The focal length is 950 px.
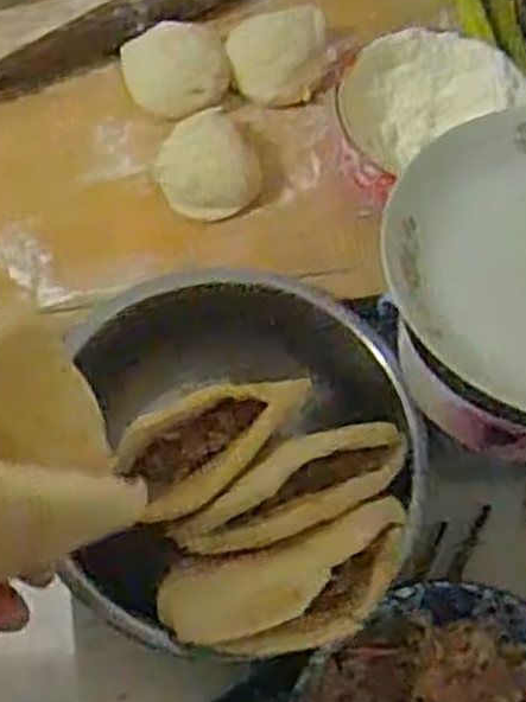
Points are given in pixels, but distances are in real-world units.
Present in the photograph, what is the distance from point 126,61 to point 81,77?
0.103 ft

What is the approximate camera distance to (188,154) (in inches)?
22.90

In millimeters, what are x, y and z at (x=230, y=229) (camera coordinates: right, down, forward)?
(-20, -74, 575)

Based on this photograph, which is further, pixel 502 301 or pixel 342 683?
pixel 502 301

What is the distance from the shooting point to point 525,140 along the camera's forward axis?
52.0 centimetres

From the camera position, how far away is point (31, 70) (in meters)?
0.607

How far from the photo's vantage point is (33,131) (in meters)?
0.596

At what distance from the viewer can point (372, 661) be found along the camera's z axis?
1.502 ft

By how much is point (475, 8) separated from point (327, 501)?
422mm

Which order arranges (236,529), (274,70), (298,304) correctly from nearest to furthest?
(236,529), (298,304), (274,70)

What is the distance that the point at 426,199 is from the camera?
0.545 metres

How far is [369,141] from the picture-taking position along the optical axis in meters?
0.586

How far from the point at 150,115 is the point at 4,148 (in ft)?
0.309

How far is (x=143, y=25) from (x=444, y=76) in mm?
197

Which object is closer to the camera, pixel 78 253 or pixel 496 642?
pixel 496 642

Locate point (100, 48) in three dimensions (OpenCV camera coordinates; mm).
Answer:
(-106, -197, 612)

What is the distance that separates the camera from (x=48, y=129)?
1.957 feet

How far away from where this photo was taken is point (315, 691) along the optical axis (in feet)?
1.498

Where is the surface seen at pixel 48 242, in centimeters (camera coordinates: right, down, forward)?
(-12.8, -6.5, 56.3)

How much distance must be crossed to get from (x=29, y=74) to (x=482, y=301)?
0.321m

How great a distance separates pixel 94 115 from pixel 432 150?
216 mm

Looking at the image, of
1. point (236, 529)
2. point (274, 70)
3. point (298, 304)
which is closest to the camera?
point (236, 529)
